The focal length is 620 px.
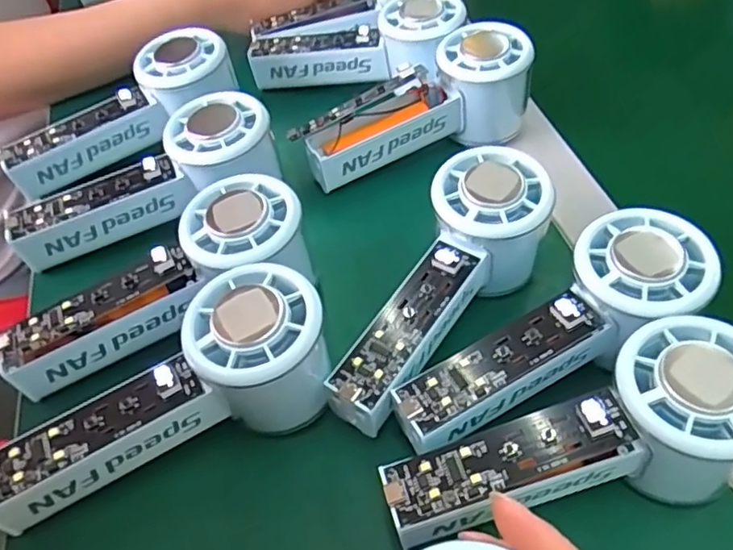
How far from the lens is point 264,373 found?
9.27 inches

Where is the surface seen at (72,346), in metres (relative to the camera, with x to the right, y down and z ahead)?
(-0.132, 0.032, 0.279)

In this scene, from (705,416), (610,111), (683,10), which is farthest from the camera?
(610,111)

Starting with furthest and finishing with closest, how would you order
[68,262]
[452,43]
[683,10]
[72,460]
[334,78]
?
1. [683,10]
2. [334,78]
3. [452,43]
4. [68,262]
5. [72,460]

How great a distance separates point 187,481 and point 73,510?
4.7cm

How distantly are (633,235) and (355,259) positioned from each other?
0.608 feet

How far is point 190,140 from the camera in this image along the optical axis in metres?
0.331

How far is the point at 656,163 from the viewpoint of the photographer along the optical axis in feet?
6.288

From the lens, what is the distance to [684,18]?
1.624 metres

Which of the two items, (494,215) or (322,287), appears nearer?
(494,215)

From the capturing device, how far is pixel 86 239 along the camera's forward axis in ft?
1.120

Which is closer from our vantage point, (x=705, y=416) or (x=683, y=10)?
(x=705, y=416)

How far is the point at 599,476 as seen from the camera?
0.239 metres

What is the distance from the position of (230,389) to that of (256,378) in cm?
1.3

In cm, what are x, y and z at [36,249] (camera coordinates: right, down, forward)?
(-17.7, -1.4, 33.2)

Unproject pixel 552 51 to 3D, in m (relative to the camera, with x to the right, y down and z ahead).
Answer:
(0.542, -0.650, 1.794)

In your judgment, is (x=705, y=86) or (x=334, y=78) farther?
(x=705, y=86)

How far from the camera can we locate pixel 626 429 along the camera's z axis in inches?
8.75

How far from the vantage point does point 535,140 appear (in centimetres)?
41.8

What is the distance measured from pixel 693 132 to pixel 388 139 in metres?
1.759

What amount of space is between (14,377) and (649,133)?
77.09 inches

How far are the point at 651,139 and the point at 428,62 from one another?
68.07 inches

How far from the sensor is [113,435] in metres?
0.244
